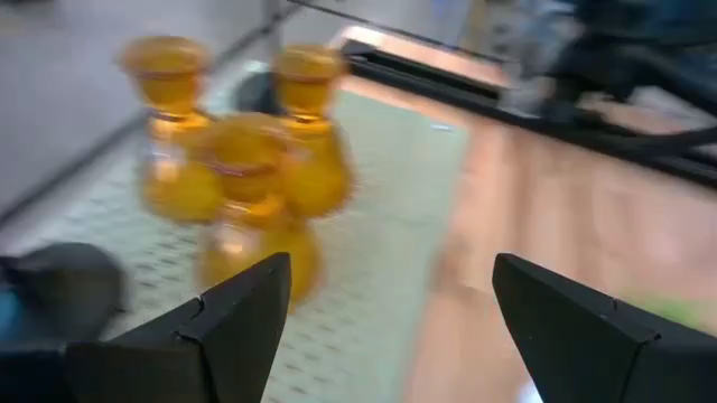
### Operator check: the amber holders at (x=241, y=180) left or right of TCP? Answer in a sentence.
For alignment with the amber holders at (x=241, y=180), the direction of travel is left.

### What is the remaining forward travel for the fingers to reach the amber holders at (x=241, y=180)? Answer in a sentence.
In the gripper's forward direction, the gap from the tips to the amber holders at (x=241, y=180) measures 4.3cm.

